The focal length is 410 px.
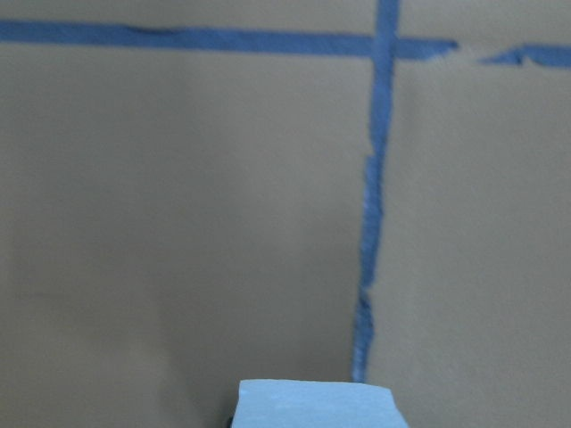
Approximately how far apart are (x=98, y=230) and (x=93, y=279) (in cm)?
2.2

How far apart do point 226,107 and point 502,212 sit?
0.428ft

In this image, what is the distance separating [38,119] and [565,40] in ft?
0.766

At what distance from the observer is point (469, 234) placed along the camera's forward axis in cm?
18.4

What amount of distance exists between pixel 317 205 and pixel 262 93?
5.5cm

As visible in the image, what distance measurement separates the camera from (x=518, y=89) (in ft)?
0.593

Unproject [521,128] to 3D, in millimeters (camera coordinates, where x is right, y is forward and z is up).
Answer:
(103, 181, 38)

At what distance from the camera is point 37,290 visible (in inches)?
7.35

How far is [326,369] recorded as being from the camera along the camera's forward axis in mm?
187

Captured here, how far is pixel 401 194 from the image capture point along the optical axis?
7.22 inches

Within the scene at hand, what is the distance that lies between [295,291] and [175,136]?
0.087 meters

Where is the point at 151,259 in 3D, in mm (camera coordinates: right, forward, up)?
(-60, 186, -19)

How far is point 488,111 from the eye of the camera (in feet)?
0.595

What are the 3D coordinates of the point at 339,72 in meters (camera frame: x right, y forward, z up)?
(0.023, 0.181, 0.063)

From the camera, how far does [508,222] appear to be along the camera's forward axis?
0.602ft

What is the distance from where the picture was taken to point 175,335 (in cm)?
18.7

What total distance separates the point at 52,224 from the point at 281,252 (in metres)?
0.103

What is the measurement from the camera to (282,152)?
183 millimetres
